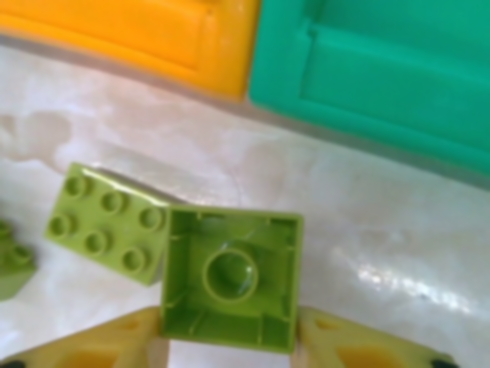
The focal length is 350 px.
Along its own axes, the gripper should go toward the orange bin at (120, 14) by 1 inch left and 3 inches up.
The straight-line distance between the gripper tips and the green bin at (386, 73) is 3 inches.
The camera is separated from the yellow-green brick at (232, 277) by 4 inches.
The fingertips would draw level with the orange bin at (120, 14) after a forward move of 2 inches.
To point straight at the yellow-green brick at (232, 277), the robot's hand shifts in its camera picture up.
